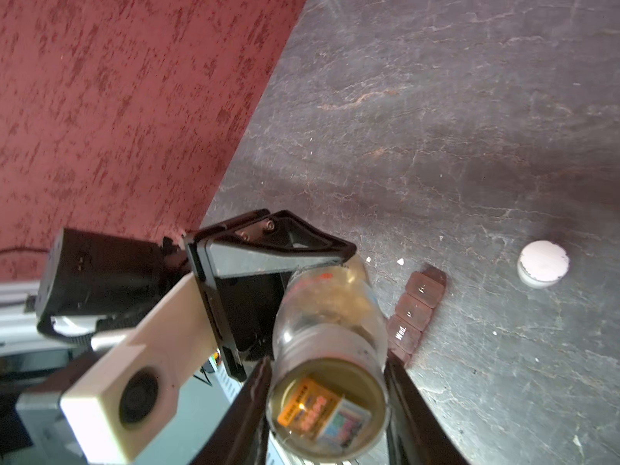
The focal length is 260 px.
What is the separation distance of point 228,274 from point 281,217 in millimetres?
53

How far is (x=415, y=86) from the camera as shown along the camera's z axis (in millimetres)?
395

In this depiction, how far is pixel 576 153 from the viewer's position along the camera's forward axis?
0.852 feet

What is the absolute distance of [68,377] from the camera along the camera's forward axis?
113 mm

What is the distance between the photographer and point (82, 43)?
481mm

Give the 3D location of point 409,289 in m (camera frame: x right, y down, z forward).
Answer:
(0.123, 0.065, 0.317)

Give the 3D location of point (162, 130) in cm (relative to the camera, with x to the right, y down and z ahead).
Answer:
(-33.6, -22.0, 61.4)

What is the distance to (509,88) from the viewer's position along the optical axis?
312 millimetres

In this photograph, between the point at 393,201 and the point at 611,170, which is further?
the point at 393,201

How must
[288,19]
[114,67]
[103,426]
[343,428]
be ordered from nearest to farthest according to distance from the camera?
[343,428]
[103,426]
[114,67]
[288,19]

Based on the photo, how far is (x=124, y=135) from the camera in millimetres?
574

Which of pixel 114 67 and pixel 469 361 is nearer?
pixel 469 361

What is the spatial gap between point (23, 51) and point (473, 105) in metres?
0.706

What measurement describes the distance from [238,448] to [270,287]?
0.421ft

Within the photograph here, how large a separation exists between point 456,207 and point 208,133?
1.996 feet

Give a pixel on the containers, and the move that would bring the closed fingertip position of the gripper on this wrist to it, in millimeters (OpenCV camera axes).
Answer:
[418, 306], offset (125, 34, 211)

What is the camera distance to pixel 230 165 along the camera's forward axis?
67.1 centimetres

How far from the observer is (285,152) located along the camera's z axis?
0.552 m
